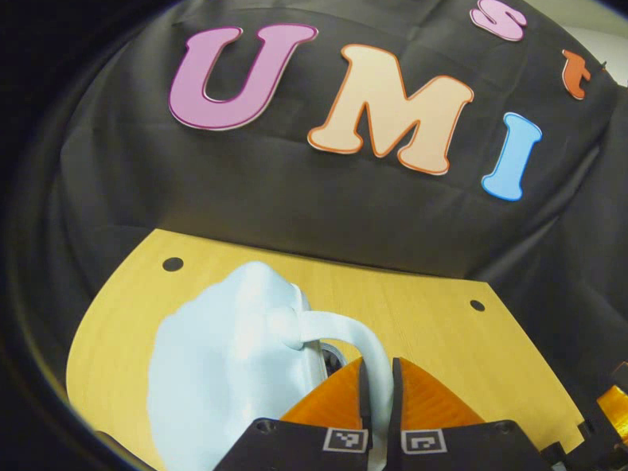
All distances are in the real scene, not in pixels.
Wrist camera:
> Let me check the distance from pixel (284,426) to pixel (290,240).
24.7 inches
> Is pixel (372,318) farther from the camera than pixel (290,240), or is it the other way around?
Pixel (290,240)
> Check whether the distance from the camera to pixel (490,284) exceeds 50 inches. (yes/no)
No
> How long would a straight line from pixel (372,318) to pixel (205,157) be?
22.6 inches
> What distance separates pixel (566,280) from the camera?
24.0 inches
